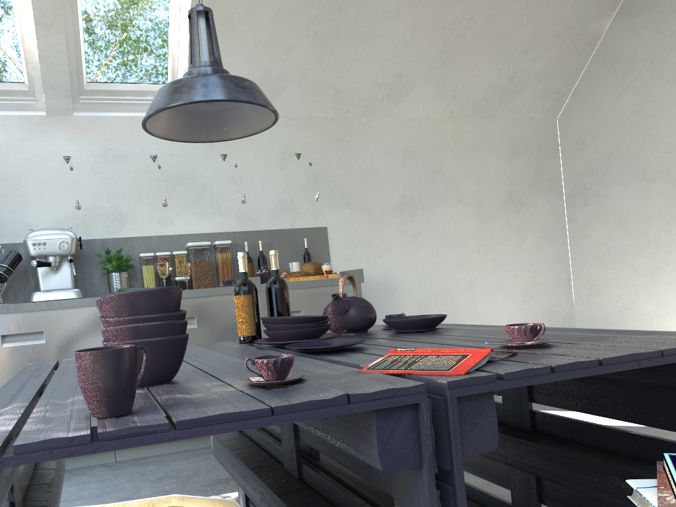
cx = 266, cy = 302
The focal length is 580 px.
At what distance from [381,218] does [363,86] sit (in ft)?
3.43

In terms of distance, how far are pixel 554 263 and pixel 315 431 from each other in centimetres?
482

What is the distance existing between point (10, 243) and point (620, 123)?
484cm

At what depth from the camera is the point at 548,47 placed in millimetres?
4736

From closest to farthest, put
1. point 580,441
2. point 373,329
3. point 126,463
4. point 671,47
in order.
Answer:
1. point 580,441
2. point 373,329
3. point 126,463
4. point 671,47

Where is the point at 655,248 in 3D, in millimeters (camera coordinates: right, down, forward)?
(3060, -426, 4541)

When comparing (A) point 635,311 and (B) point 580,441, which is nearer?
(B) point 580,441

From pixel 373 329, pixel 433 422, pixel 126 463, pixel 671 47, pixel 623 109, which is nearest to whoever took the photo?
pixel 433 422

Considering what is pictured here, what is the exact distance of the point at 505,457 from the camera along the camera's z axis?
1.88m

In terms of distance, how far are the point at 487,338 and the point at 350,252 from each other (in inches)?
123

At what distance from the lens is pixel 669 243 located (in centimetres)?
443

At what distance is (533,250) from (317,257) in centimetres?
210

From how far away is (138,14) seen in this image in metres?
3.88

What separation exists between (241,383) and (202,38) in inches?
46.5

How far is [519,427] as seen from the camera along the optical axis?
1924 mm

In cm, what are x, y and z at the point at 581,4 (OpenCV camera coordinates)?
(249, -234, 453)

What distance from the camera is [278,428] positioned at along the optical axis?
2.30 metres

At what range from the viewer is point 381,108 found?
4.73m

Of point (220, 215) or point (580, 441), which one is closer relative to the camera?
point (580, 441)

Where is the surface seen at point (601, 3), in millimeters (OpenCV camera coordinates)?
(2679, -2369, 4573)

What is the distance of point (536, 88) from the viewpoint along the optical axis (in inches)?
197

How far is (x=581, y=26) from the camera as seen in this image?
184 inches

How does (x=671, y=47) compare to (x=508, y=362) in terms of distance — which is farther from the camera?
(x=671, y=47)
